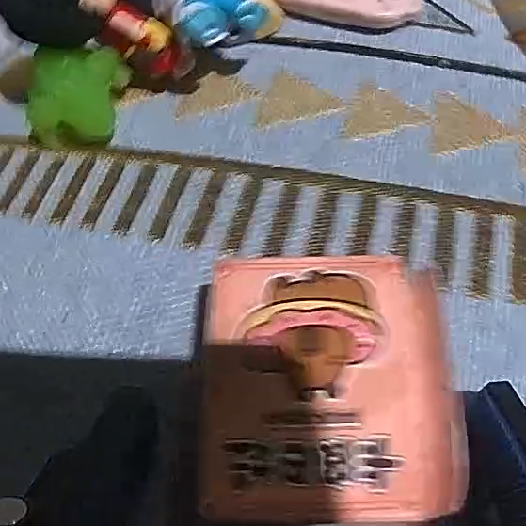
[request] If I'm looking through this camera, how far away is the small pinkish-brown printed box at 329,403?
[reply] 10.3 centimetres
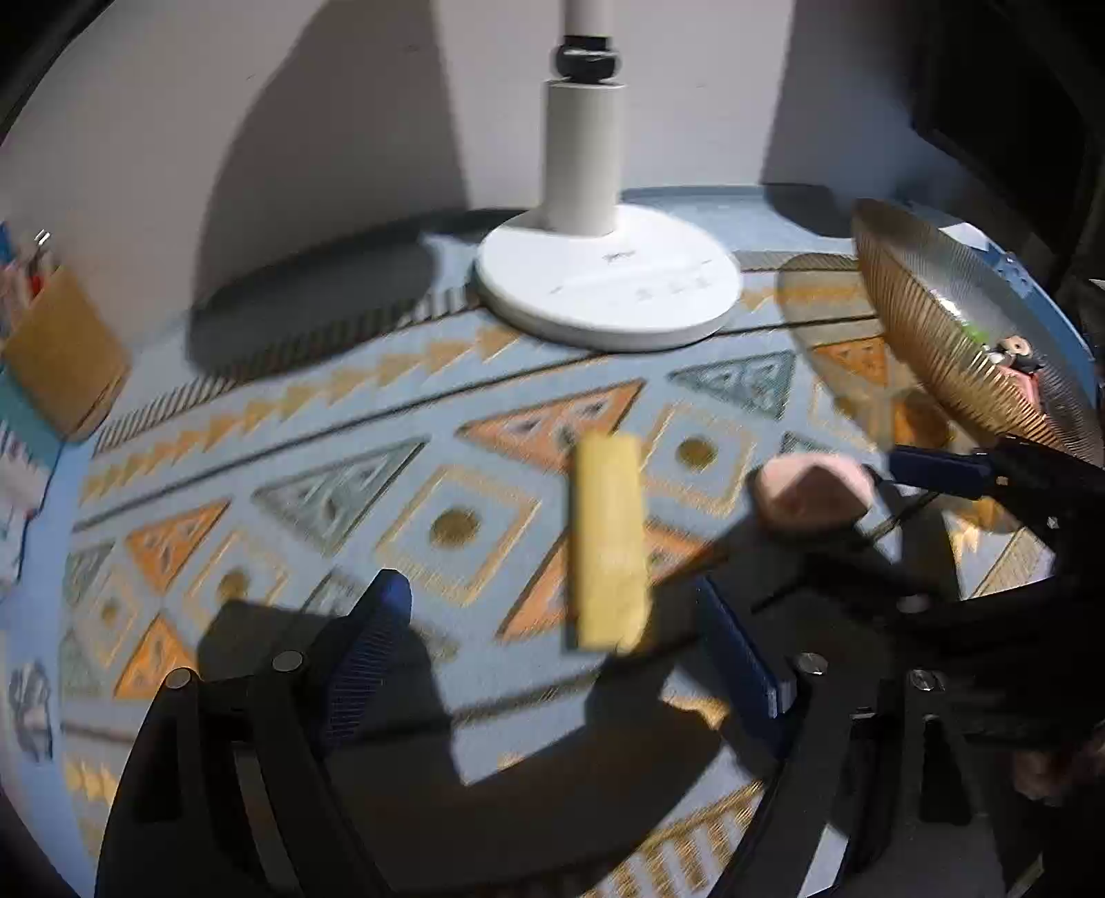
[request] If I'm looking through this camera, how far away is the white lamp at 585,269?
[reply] 21.2 centimetres
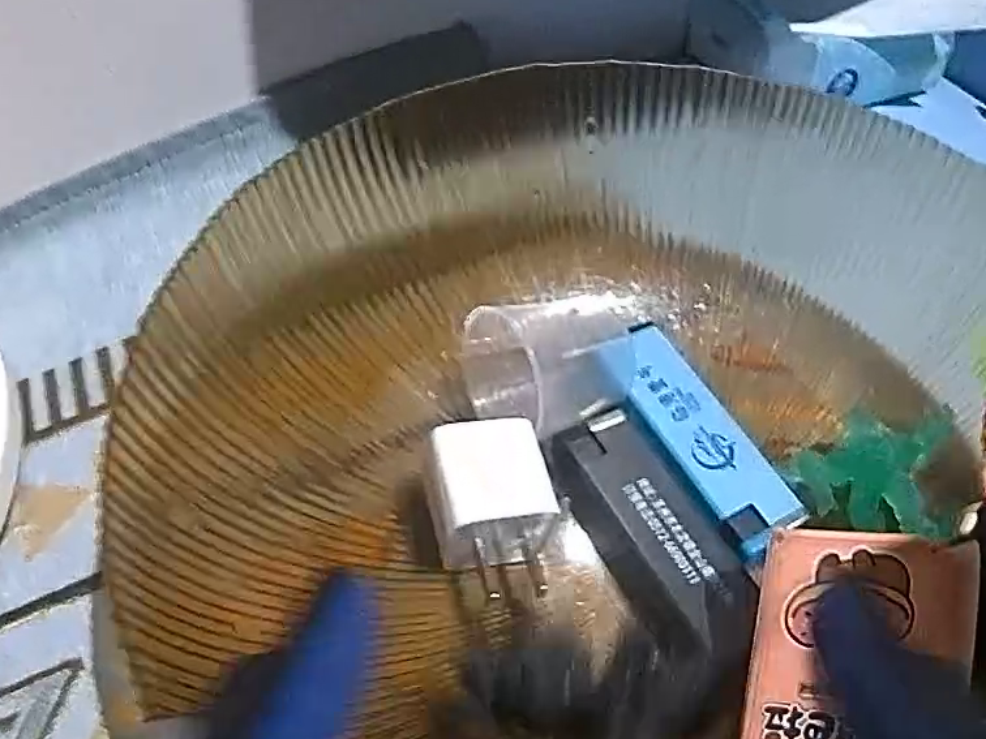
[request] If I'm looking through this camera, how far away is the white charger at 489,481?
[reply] 18.8 centimetres
